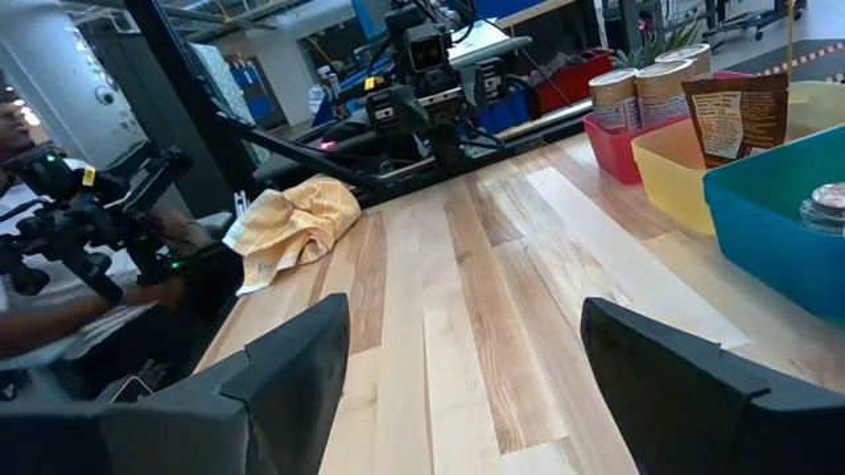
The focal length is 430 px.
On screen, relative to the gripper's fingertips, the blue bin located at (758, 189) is higher.
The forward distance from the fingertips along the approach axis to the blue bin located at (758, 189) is 24.7 cm.
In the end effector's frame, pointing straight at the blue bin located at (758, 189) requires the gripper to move down.
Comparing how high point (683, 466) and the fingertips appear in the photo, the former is lower.
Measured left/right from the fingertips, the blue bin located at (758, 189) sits 26.1 cm to the right.
